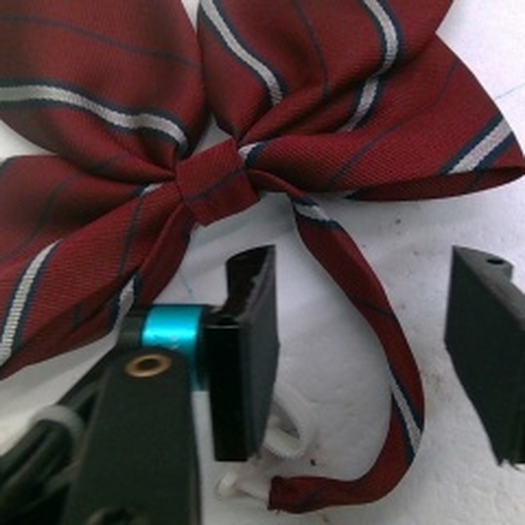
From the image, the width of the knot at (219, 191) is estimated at 1.7 centimetres.
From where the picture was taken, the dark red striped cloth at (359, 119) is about 11.8 centimetres away.
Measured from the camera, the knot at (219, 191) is 11.4 centimetres away.
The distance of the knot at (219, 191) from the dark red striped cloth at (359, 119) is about 3.9 centimetres.
